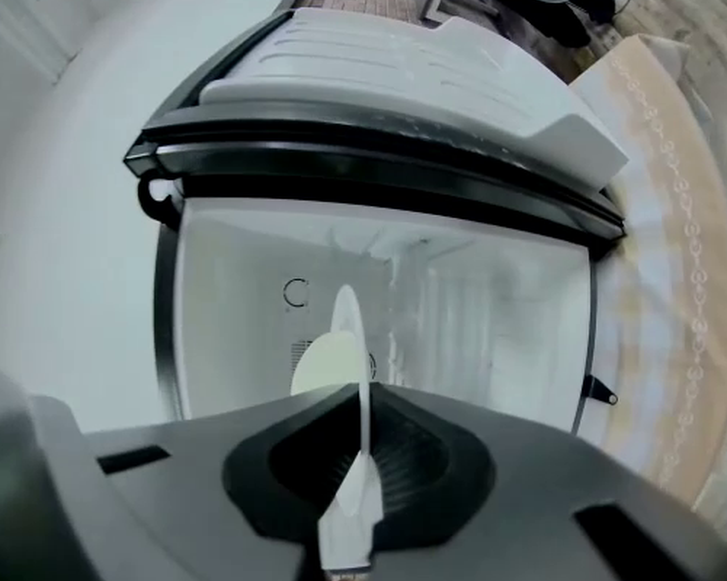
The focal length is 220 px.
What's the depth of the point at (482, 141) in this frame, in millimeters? 119
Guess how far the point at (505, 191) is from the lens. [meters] 0.135
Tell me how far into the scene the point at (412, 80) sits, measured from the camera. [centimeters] 9.6
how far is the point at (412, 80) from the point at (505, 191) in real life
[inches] 3.9
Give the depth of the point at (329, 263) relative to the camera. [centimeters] 34.5
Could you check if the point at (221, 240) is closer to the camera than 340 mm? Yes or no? Yes
